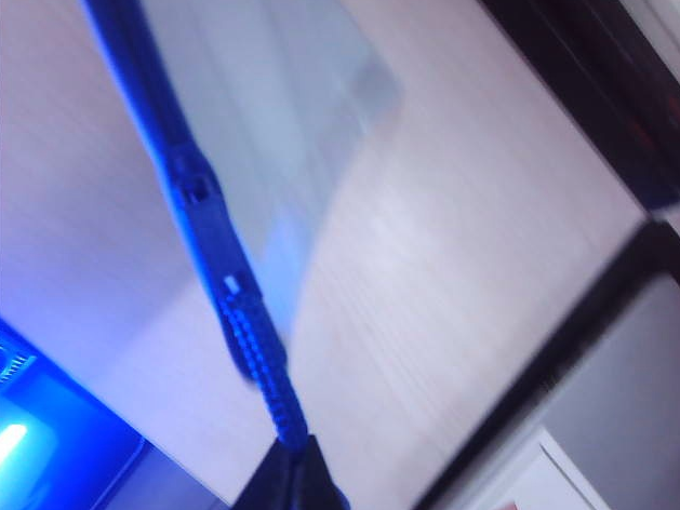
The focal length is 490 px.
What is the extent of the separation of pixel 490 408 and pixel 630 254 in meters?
0.145

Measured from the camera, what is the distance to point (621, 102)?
0.996ft

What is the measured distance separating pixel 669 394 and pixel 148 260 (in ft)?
1.062

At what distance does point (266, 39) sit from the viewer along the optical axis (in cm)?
27.3

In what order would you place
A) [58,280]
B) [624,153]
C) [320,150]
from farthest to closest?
[624,153]
[320,150]
[58,280]

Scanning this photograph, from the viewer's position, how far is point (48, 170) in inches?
9.53

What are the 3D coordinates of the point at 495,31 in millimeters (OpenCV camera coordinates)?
(100, -143, 314)

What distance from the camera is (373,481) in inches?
11.16

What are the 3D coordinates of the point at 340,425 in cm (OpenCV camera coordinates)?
(0.0, 9.6, 27.9)

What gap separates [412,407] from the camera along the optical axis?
29.1 cm

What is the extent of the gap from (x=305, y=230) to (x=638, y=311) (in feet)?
0.698

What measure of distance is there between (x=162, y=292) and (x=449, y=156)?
18.4cm

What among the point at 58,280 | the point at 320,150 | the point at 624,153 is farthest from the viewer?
the point at 624,153

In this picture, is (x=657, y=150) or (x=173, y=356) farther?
(x=657, y=150)

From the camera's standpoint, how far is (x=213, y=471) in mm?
260

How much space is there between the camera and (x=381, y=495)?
284mm

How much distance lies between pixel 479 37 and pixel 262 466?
30.2 cm

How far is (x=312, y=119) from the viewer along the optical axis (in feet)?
0.915

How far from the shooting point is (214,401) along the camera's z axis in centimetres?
26.0

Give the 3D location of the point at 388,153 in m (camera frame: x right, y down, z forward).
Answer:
(0.029, -0.060, 0.291)

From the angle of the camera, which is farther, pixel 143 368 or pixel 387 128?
pixel 387 128

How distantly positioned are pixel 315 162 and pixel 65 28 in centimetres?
14.0
